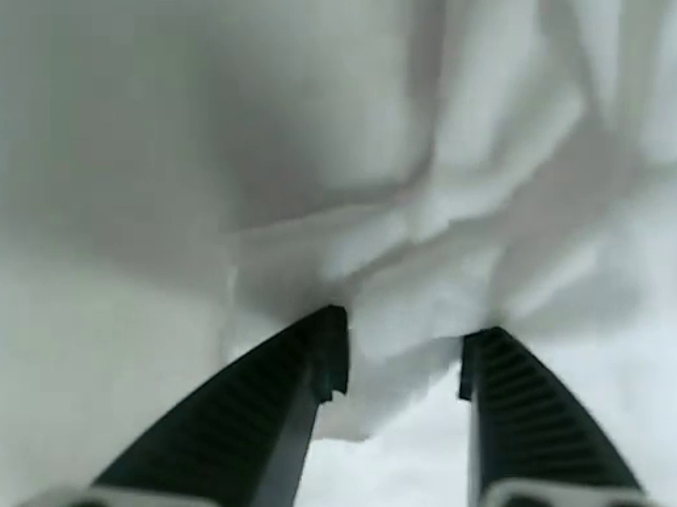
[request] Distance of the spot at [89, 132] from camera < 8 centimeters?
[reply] No.
